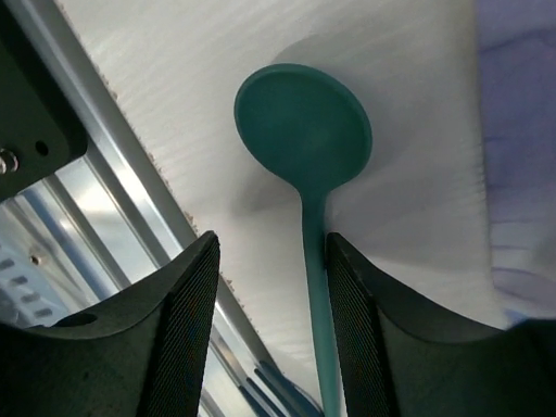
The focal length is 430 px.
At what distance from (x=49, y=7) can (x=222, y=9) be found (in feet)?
0.221

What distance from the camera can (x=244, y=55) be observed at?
0.423 ft

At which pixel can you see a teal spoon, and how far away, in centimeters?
(305, 130), 12.8 centimeters

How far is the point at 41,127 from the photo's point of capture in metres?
0.157

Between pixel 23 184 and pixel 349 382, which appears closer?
pixel 349 382

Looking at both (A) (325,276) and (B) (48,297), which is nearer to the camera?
(A) (325,276)

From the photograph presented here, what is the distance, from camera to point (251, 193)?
0.153 meters

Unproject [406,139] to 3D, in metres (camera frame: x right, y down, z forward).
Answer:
(0.038, -0.020, 0.125)

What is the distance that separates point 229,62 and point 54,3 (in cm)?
6.9

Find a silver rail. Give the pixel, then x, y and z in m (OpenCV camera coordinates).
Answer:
[92,179], at (-0.076, -0.012, 0.174)

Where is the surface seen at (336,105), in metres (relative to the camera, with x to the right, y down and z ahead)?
(0.017, -0.029, 0.121)

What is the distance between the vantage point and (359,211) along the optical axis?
142 mm

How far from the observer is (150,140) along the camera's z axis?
0.515 ft

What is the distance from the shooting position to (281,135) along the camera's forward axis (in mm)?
131

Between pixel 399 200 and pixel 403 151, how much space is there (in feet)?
0.055

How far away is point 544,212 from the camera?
11.9cm

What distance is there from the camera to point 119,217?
0.590 ft

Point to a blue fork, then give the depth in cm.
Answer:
(292, 412), 19.7 cm

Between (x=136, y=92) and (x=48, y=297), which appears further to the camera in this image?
(x=48, y=297)

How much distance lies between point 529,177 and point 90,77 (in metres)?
0.148
